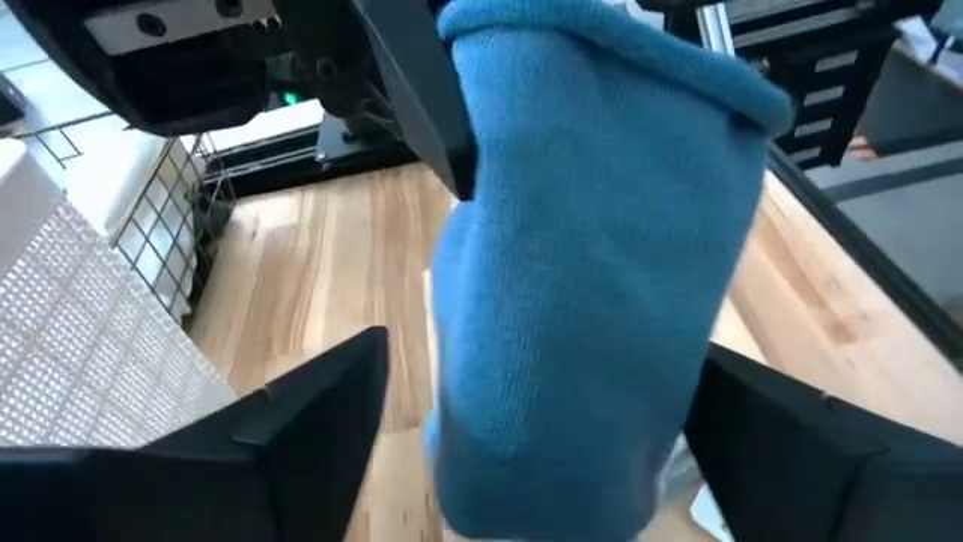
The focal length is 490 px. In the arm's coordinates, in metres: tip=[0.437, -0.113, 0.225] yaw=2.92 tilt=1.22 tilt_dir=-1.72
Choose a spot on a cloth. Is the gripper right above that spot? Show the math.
Cloth: pixel (604, 226)
Spot straight below the gripper: (529, 360)
Gap right in the image ≈ 0.016 m
Gap up in the image ≈ -0.013 m (as if seen from straight overhead; perspective puts the point's pixel above the landing spot)
Image right, in the arm's axes = (cos(yaw), sin(yaw)) = (cos(2.92), sin(2.92)) = (-0.976, 0.220)
Image up, in the arm's axes = (-sin(yaw), cos(yaw)) = (-0.220, -0.976)
Move = gap right × image right + gap up × image up = 0.016 × (-0.976, 0.220) + (-0.013) × (-0.220, -0.976) = (-0.013, 0.016) m
Target = tip + move = (0.437, -0.113) + (-0.013, 0.016) = (0.424, -0.097) m
Distance to move = √((-0.013)² + 0.016²) = 0.021 m
Lined up (within 0.02 m)? 0.021 ≥ 0.02, so no
